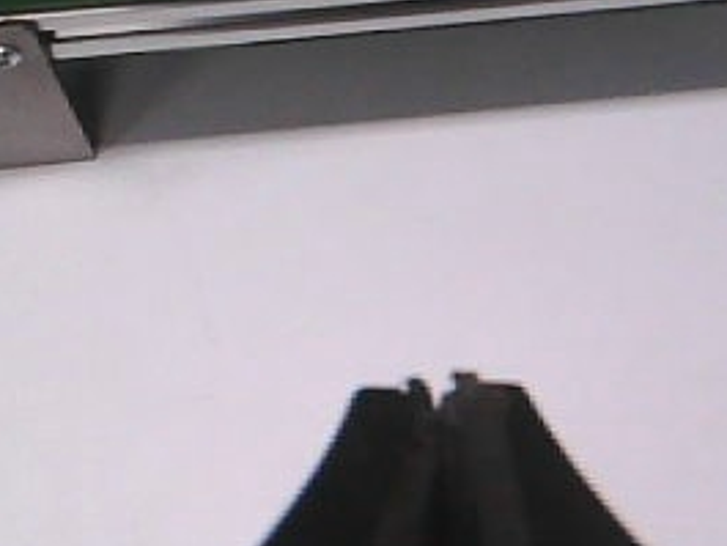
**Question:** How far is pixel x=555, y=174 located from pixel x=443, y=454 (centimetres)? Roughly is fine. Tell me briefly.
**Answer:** From pixel x=555, y=174 to pixel x=443, y=454 it is 25 cm.

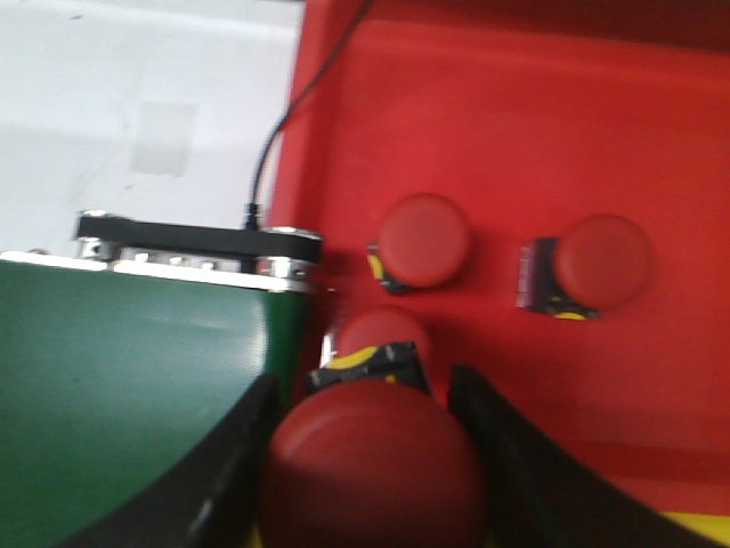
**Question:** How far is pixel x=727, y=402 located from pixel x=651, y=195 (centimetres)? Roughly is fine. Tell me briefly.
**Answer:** From pixel x=727, y=402 to pixel x=651, y=195 it is 11 cm.

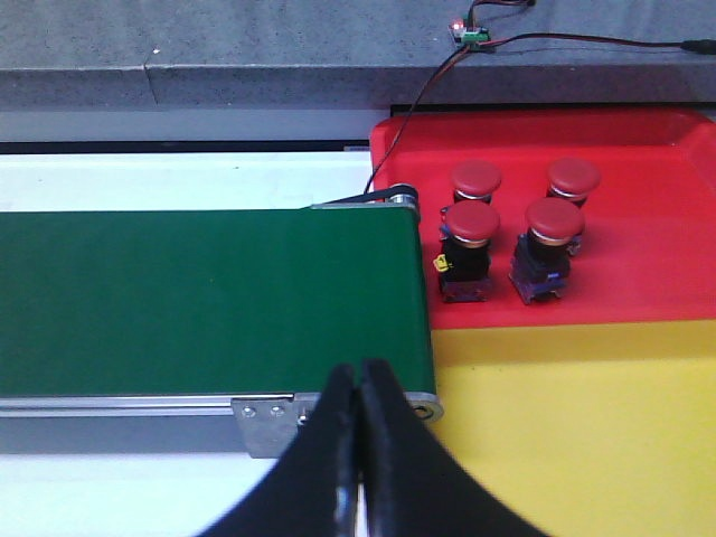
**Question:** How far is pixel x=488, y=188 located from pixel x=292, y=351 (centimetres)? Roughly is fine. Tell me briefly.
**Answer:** From pixel x=488, y=188 to pixel x=292, y=351 it is 19 cm.

